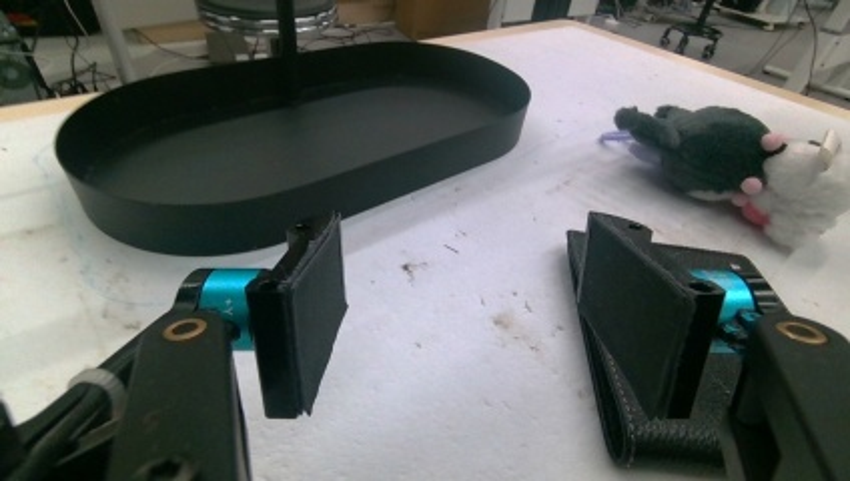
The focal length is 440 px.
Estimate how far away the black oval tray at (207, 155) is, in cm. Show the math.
Actual size ≈ 28.0 cm
Edge pixels: (72, 184), (523, 109)
Size in the image = √((523 − 72)² + (184 − 109)²) = 457 px
Distance from the camera = focal length × actual size ÷ size in the image = 440 × 28.0 ÷ 457 = 27.0 cm
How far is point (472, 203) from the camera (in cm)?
25.6
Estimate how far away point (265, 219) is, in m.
0.200
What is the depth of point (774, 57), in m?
2.788
